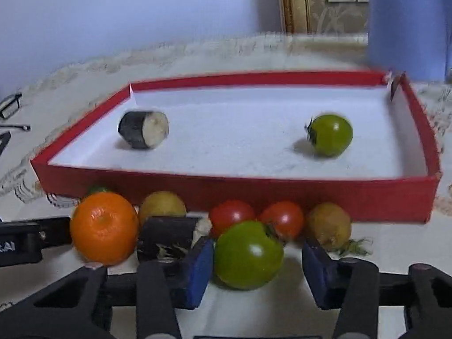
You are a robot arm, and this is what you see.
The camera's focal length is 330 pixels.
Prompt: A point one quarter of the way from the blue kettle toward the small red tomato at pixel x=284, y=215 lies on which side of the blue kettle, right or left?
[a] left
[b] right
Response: [a]

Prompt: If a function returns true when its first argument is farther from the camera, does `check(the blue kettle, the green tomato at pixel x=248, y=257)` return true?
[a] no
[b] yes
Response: [b]

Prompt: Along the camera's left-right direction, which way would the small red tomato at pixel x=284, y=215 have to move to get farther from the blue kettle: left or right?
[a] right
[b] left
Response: [b]

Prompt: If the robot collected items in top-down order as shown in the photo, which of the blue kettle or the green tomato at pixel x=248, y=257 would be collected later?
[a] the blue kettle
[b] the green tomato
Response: [b]

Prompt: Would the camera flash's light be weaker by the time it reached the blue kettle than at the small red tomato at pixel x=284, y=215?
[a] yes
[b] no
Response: [a]

